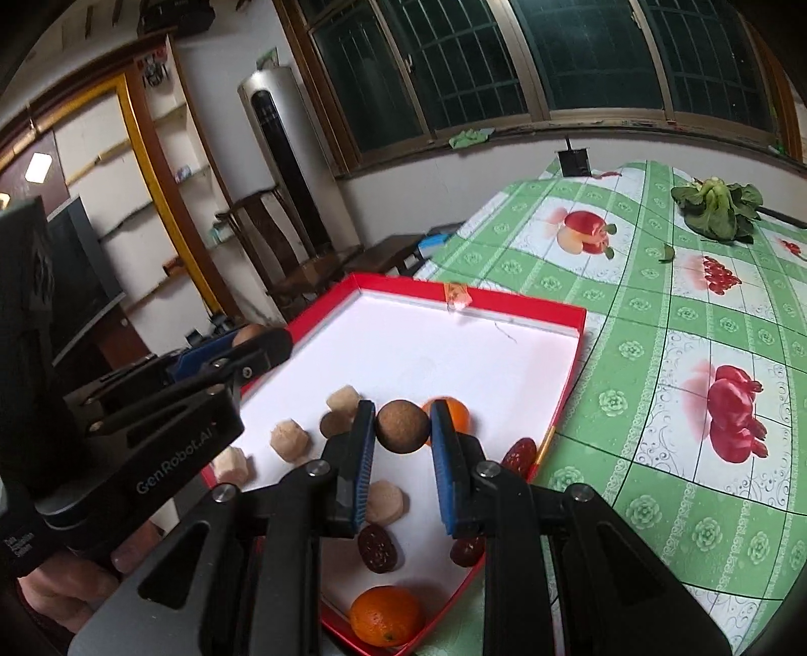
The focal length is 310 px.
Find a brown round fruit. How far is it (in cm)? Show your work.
Pixel: (402, 424)
Endpoints: (402, 399), (402, 453)
Apparent size = 453 − 399 = 54 px
Real size ≈ 2.0 cm
Distance from the camera = focal length × real size ÷ apparent size = 310 × 2.0 ÷ 54 = 11.5 cm
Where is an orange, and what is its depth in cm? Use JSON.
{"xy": [460, 413], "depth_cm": 17.4}
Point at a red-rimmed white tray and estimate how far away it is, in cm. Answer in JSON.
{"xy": [388, 338], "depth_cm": 29.1}
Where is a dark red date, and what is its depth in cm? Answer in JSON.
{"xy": [377, 550], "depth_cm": 12.9}
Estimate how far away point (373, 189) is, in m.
1.790
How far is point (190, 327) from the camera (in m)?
1.612
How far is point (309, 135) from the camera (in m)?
1.506
